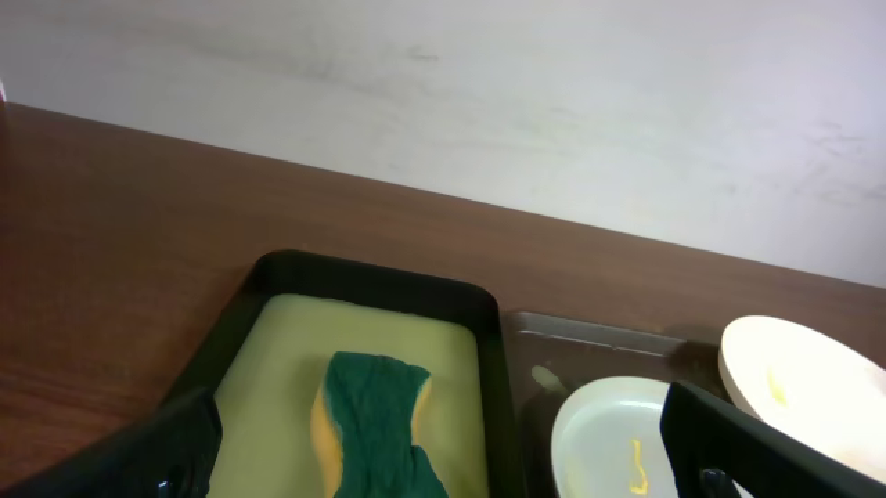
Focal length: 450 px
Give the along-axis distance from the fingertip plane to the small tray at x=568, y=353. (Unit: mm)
239

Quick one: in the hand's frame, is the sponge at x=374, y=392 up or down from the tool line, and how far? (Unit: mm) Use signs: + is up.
-123

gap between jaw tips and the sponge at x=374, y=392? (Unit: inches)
7.3

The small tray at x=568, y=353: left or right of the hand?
right

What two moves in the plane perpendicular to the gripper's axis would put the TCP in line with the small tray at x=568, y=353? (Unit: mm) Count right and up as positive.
[108, -179]

